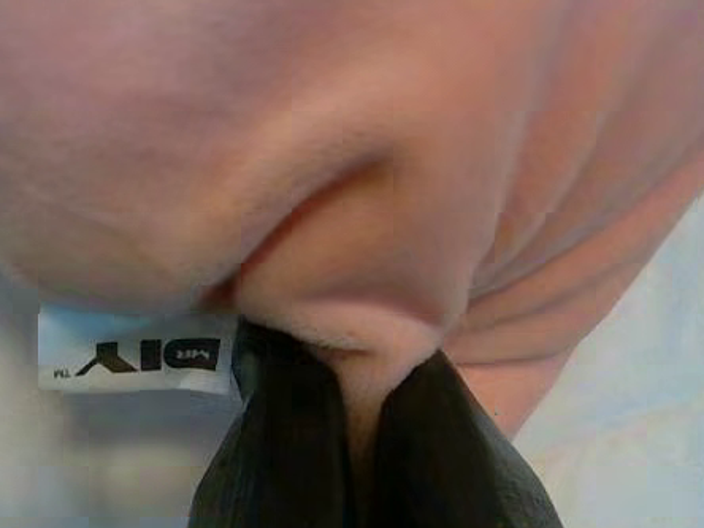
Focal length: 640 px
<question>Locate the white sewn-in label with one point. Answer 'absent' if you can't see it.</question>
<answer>130,357</answer>
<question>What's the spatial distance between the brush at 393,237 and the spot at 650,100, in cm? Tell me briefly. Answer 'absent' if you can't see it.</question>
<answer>absent</answer>
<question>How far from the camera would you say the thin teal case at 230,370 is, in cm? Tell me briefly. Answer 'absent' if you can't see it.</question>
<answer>absent</answer>
